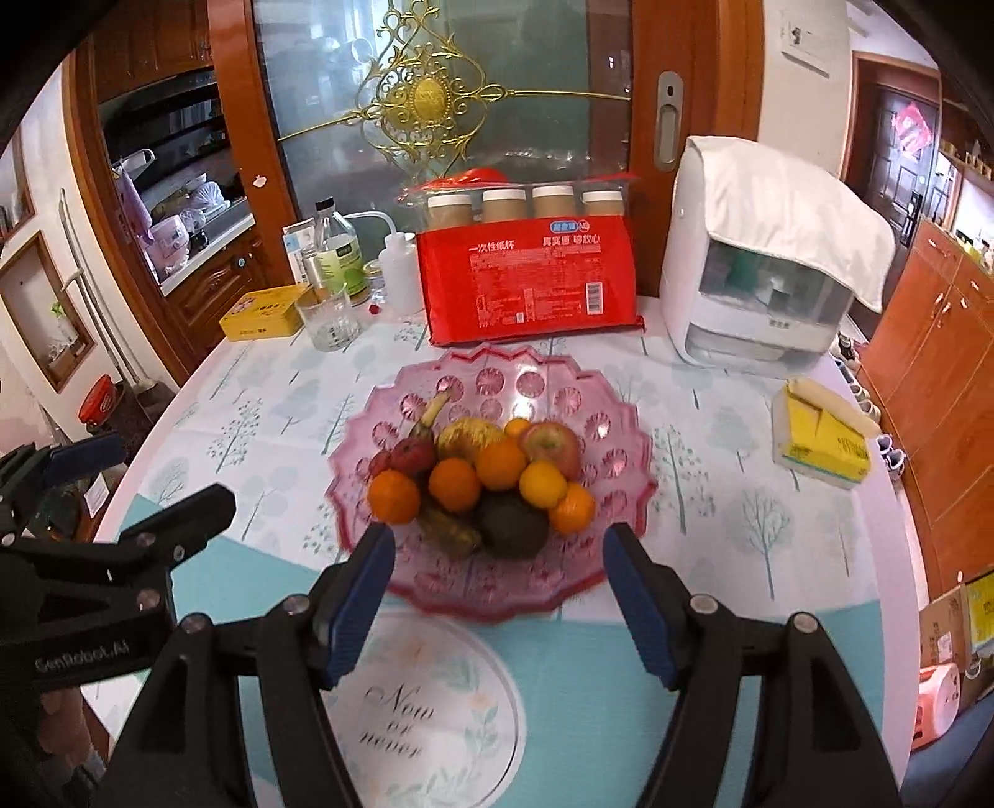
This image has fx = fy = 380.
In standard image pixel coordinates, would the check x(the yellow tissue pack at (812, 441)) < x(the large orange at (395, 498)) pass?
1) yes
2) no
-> 2) no
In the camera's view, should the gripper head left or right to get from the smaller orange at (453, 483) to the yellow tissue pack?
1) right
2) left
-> 1) right
